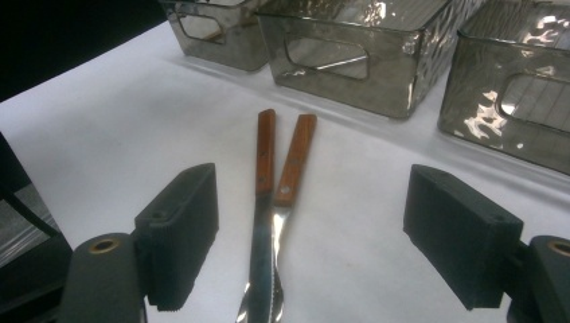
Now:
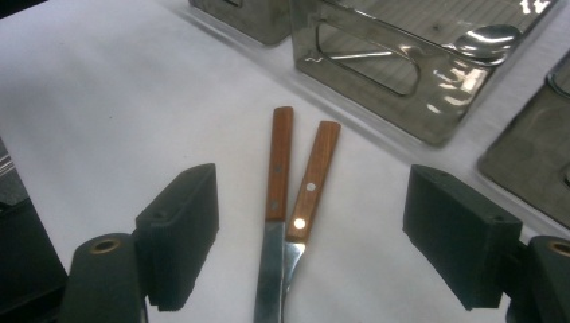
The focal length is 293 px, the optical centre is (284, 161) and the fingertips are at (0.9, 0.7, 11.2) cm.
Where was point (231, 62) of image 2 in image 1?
[221, 89]
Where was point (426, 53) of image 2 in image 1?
[369, 37]
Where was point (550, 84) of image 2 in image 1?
[462, 34]
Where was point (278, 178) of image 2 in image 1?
[265, 160]
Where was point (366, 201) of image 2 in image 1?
[345, 170]
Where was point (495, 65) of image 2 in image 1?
[421, 30]
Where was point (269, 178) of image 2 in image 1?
[256, 162]
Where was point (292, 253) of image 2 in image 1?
[279, 217]
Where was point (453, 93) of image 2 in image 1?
[399, 67]
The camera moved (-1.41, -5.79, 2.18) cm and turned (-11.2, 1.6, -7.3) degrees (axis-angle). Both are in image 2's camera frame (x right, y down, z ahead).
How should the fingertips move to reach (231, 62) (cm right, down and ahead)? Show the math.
Match in image 1: (221, 89)
Lens distortion: small
Without the rotation = (221, 89) rotated by (11.2, -1.6, 7.3) degrees = (222, 15)
Disparity in y = 15 - 62 = -47 px
Pixels from centre = 15 - 161 = -146 px
Depth = (focal length × move down - pixels from centre × move ahead) / disparity = (293 × (-5.79) - (-146) × 2.18) / (-47) = (-1696.47 - (-318.28)) / (-47) = -1378.19 / (-47) = 29.3 cm
Right of the camera = (x - centre x) × depth / focal length = (231 - 284) × 29.3 / 293 = -5.3 cm
Down from the camera = (y - centre y) × depth / focal length = (62 - 161) × 29.3 / 293 = -9.9 cm
From the fingertips = (right, down, depth) - fingertips = (-5.3, -9.9, 29.3) - (0.9, 0.7, 11.2) = (-6.2, -10.6, 18.1) cm
Is that point where the fingertips would close? no
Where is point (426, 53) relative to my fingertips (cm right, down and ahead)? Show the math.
Match in image 1: (369, 37)
Lens distortion: small
Without the rotation = (369, 37) rotated by (11.2, -1.6, 7.3) degrees = (389, -23)
Disparity in y = -23 - 53 = -76 px
Pixels from centre = -23 - 161 = -184 px
Depth = (focal length × move down - pixels from centre × move ahead) / disparity = (293 × (-5.79) - (-184) × 2.18) / (-76) = (-1696.47 - (-401.12)) / (-76) = -1295.35 / (-76) = 17.0 cm
Right of the camera = (x - centre x) × depth / focal length = (426 - 284) × 17.0 / 293 = 8.2 cm
Down from the camera = (y - centre y) × depth / focal length = (53 - 161) × 17.0 / 293 = -6.3 cm
From the fingertips = (right, down, depth) - fingertips = (8.2, -6.3, 17.0) - (0.9, 0.7, 11.2) = (7.3, -7.0, 5.8) cm
Is that point where the fingertips would close? no
